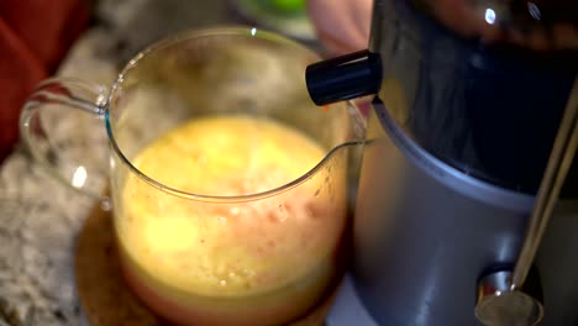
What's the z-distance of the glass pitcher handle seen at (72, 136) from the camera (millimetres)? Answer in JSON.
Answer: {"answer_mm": 665}
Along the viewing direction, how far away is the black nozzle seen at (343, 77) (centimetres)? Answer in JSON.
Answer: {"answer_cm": 48.3}
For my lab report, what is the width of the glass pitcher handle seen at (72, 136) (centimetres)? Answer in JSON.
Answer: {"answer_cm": 4.5}
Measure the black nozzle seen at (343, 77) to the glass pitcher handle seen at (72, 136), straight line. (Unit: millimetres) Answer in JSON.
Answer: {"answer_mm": 235}
